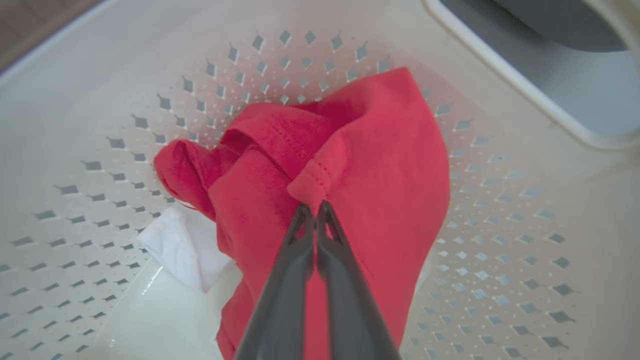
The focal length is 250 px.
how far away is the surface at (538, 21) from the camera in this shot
0.195 m
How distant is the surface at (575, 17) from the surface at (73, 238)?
0.393 m
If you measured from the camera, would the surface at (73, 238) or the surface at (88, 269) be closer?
the surface at (73, 238)
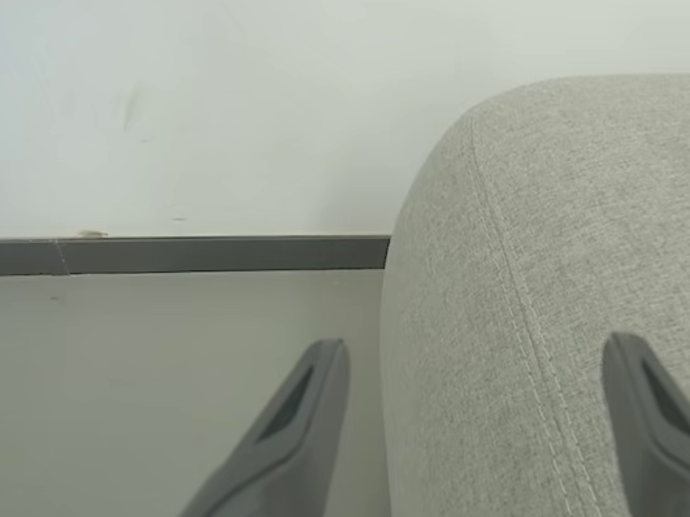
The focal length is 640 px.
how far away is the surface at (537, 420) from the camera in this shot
0.190 m
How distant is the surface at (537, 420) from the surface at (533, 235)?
0.082 m
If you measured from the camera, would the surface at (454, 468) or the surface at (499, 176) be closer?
the surface at (454, 468)
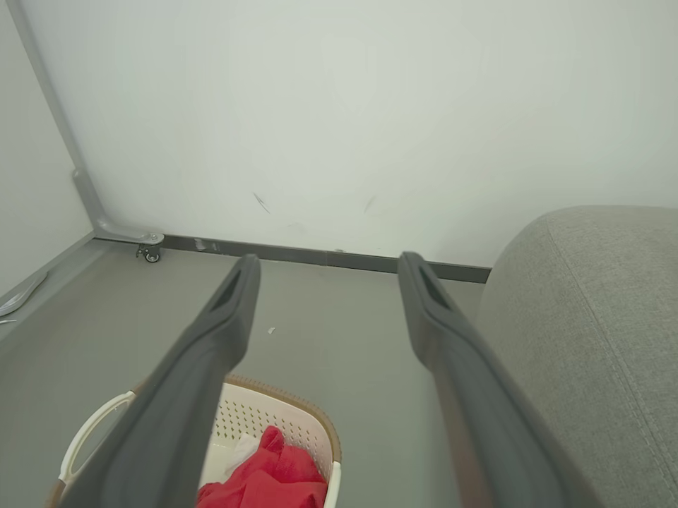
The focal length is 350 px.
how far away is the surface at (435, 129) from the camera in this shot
0.683 m
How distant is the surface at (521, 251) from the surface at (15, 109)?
1.046 m
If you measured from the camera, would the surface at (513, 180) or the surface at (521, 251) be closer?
the surface at (521, 251)
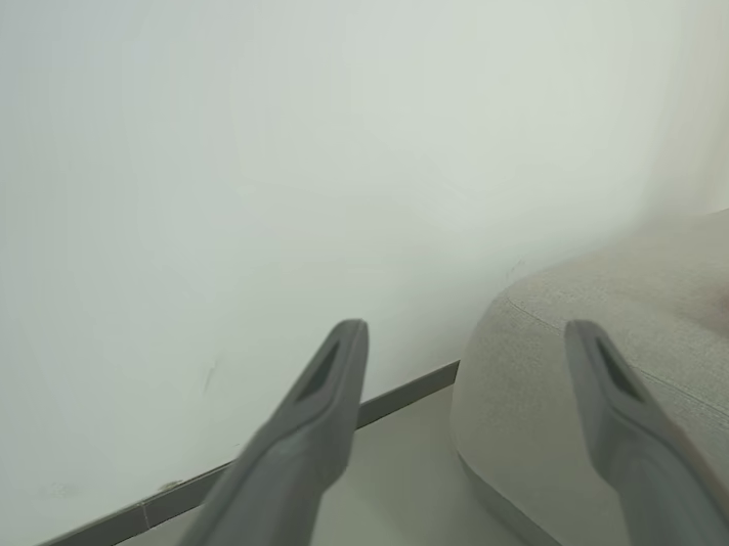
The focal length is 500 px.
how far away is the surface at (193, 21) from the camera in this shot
0.538 m
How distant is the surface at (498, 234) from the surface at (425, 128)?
0.260 m
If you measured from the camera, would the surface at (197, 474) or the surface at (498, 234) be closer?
the surface at (197, 474)
